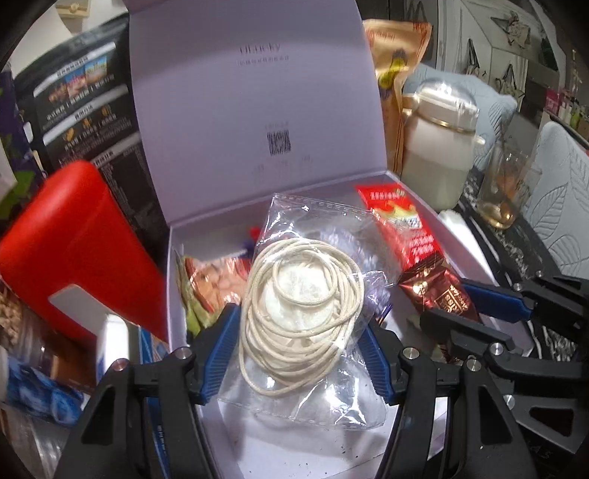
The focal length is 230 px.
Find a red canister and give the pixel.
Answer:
[79, 249]

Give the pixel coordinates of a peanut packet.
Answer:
(217,283)

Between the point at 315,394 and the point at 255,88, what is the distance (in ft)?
0.690

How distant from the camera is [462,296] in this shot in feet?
0.343

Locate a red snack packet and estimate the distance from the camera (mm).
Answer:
[400,223], 170 mm

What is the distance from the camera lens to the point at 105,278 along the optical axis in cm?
9.1

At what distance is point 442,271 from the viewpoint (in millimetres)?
115

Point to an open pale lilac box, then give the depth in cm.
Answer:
[258,120], 16.7 cm

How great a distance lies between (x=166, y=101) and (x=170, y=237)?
113 millimetres

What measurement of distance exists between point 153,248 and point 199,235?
0.202ft

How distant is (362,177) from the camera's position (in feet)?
0.703

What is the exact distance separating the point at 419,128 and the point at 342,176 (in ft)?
0.349

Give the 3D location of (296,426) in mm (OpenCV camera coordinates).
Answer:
(1, 125, 117)

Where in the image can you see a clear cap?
(446,94)

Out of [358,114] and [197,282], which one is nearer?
[197,282]

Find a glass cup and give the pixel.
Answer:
(505, 190)

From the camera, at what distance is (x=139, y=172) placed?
16.5 cm

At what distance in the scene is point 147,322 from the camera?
12.0cm

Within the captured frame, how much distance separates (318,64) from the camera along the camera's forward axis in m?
0.159

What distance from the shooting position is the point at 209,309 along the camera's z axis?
121mm

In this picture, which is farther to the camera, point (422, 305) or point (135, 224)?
point (135, 224)

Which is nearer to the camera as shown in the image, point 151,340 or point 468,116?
point 151,340

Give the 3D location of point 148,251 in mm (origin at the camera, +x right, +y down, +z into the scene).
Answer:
(-147, 11, 197)
